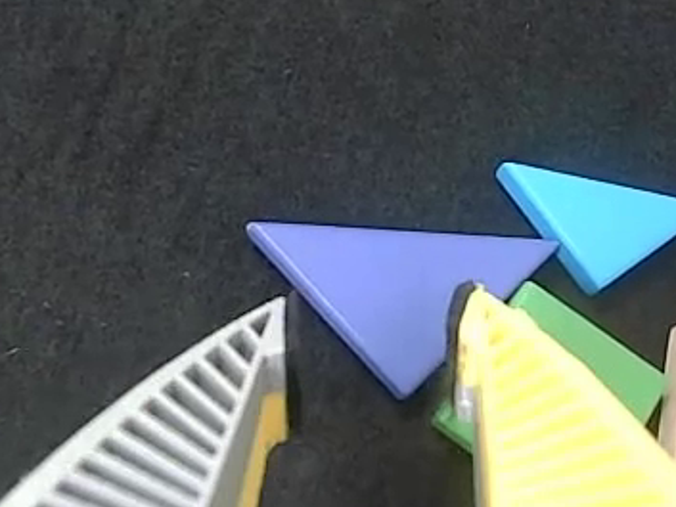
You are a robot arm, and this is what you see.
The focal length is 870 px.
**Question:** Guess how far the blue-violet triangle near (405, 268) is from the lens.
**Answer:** about 180 mm

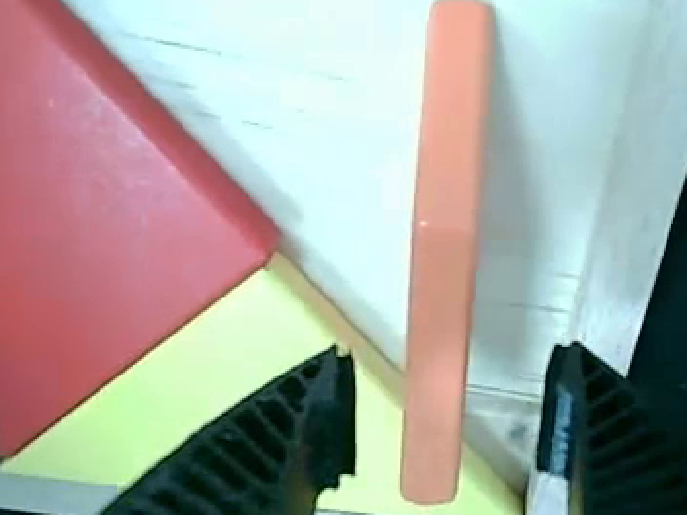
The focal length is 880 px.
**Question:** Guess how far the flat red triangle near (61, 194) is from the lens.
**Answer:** about 143 mm

